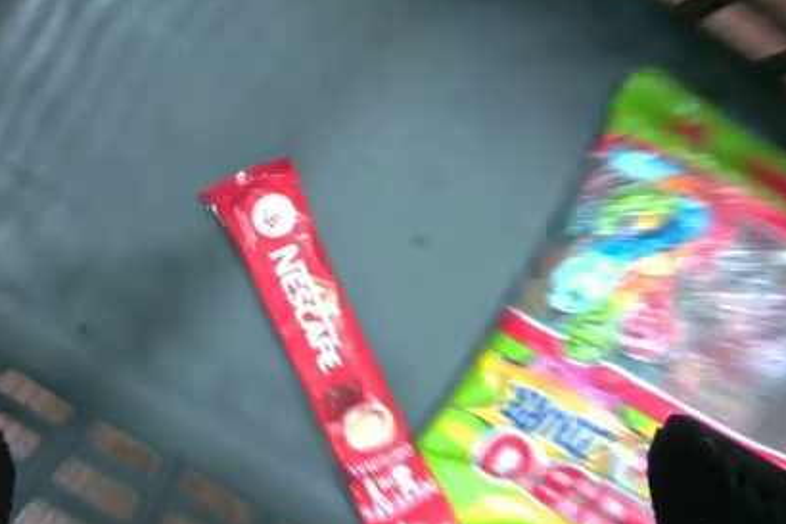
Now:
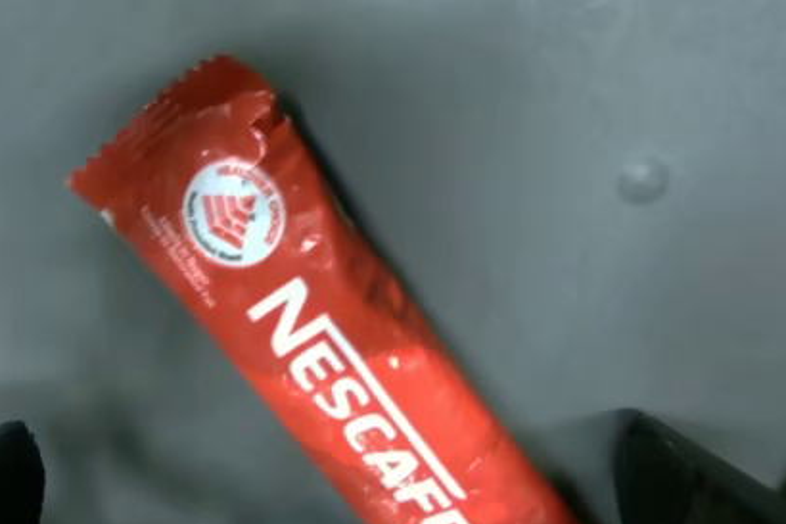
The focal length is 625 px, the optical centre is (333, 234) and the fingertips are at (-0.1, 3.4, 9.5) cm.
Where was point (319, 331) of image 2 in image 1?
[296, 267]
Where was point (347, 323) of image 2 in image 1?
[308, 268]
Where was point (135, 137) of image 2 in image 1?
[239, 182]
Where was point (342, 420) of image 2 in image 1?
[296, 306]
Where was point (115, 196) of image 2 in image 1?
[226, 200]
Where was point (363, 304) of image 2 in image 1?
[315, 262]
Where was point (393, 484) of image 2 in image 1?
[311, 338]
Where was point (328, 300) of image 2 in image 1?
[303, 257]
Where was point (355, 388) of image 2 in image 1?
[305, 294]
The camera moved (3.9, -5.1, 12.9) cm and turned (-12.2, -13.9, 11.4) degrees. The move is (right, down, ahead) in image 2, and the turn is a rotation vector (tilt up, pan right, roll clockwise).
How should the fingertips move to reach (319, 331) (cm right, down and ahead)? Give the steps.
In image 1: (296, 267)
Lens distortion: small
Without the rotation = (296, 267) rotated by (12.2, 13.9, -11.4) degrees = (443, 124)
Parallax in y = 124 − 331 = -207 px
Pixels from centre = 124 − 234 = -110 px
Depth = (focal length × move down − pixels from centre × move ahead) / parallax = (625 × (-5.1) − (-110) × 12.9) / (-207) = (-3187.5 − (-1419)) / (-207) = -1768.5 / (-207) = 8.5 cm
Right of the camera = (x − centre x) × depth / focal length = (319 − 333) × 8.5 / 625 = -0.2 cm
Down from the camera = (y − centre y) × depth / focal length = (331 − 234) × 8.5 / 625 = 1.3 cm
Offset = (right, down, depth) − fingertips = (-0.2, 1.3, 8.5) − (-0.1, 3.4, 9.5) = (-0.1, -2.1, -1.0) cm
If I closed now, would that point be between the fingertips? no
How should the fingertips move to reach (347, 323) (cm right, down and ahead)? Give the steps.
In image 1: (308, 268)
Lens distortion: small
Without the rotation = (308, 268) rotated by (12.2, 13.9, -11.4) degrees = (455, 122)
Parallax in y = 122 − 323 = -201 px
Pixels from centre = 122 − 234 = -112 px
Depth = (focal length × move down − pixels from centre × move ahead) / parallax = (625 × (-5.1) − (-112) × 12.9) / (-201) = (-3187.5 − (-1444.8)) / (-201) = -1742.7 / (-201) = 8.7 cm
Right of the camera = (x − centre x) × depth / focal length = (347 − 333) × 8.7 / 625 = 0.2 cm
Down from the camera = (y − centre y) × depth / focal length = (323 − 234) × 8.7 / 625 = 1.2 cm
Offset = (right, down, depth) − fingertips = (0.2, 1.2, 8.7) − (-0.1, 3.4, 9.5) = (0.3, -2.2, -0.8) cm
If I closed now, would that point be between the fingertips? no
